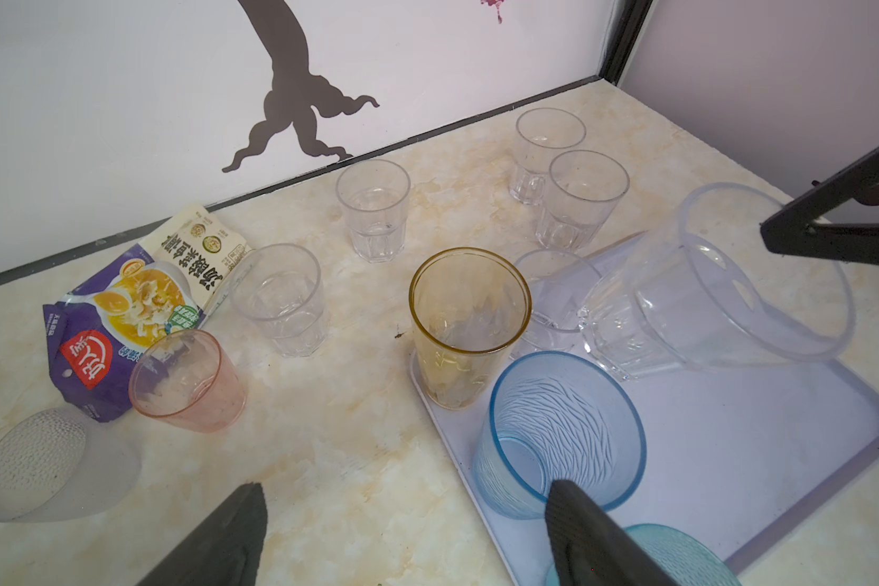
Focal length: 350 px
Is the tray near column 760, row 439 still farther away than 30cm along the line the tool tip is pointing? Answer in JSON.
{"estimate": false}
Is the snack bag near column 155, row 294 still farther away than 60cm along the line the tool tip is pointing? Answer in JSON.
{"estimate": false}
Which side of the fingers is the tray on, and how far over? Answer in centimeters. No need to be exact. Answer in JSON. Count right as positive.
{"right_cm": 32}
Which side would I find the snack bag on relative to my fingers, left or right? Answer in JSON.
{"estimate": "left"}
